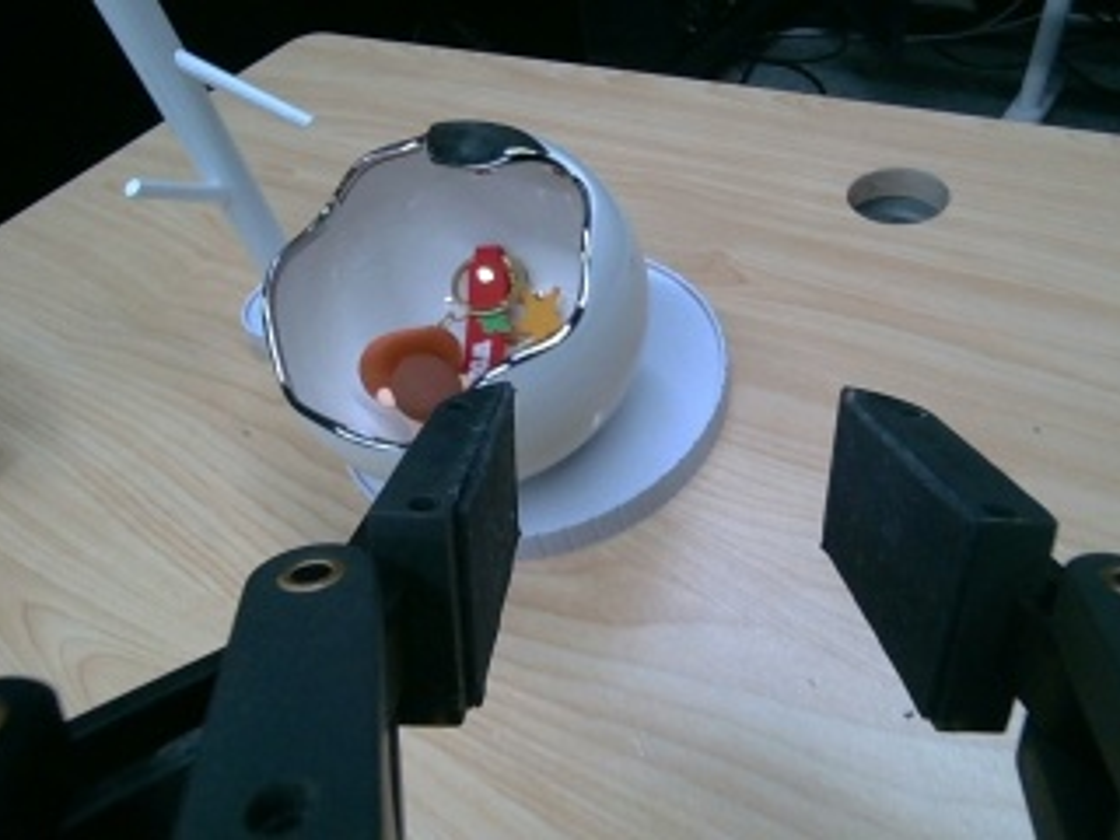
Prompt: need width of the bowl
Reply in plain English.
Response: My estimate is 4.7 inches.

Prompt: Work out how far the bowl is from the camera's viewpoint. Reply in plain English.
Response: 12.8 inches from the camera.

